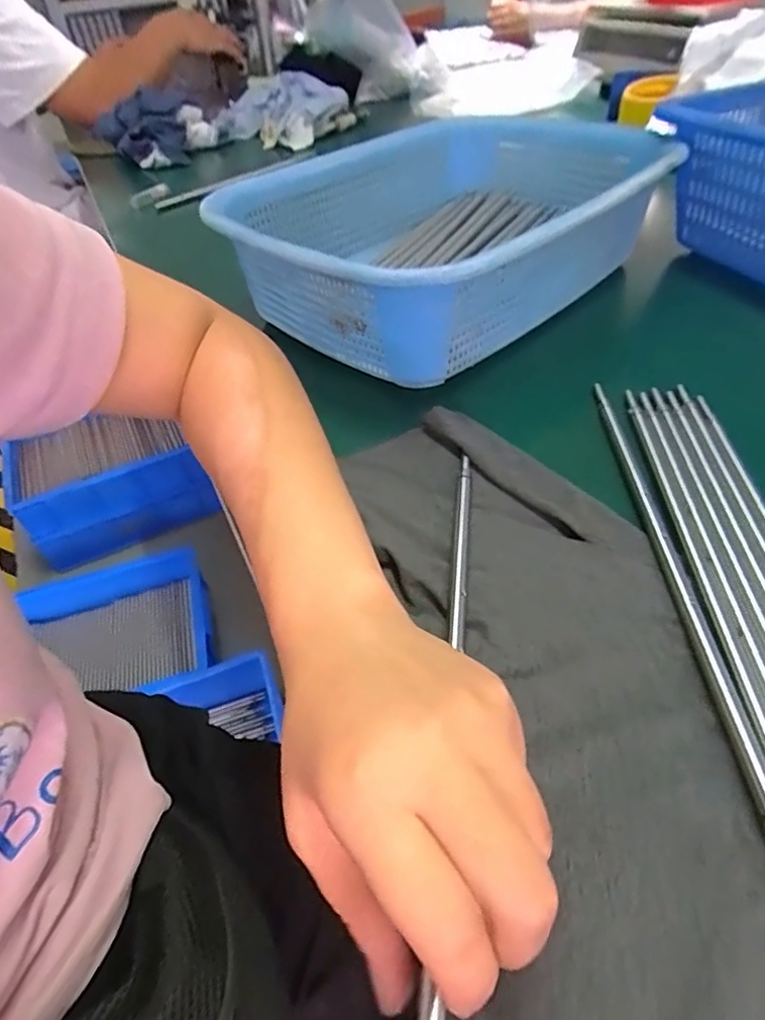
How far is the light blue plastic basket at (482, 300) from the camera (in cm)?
45.9
